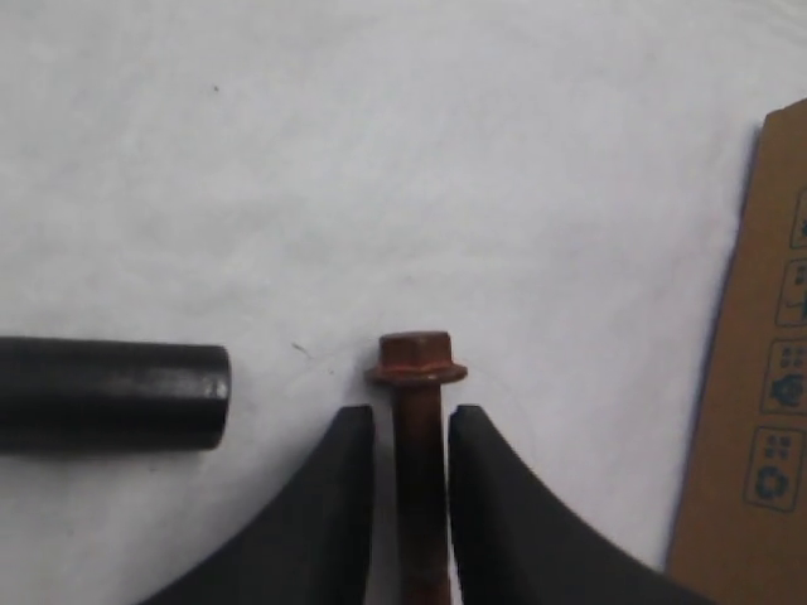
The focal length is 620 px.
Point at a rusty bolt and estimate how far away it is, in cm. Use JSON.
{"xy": [416, 359], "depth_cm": 11.6}
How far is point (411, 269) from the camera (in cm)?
13.2
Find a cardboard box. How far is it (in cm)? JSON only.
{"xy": [744, 380], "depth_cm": 15.2}
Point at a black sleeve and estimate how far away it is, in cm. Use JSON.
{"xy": [115, 395], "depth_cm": 9.5}
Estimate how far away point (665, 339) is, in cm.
15.8
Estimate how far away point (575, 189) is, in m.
0.152
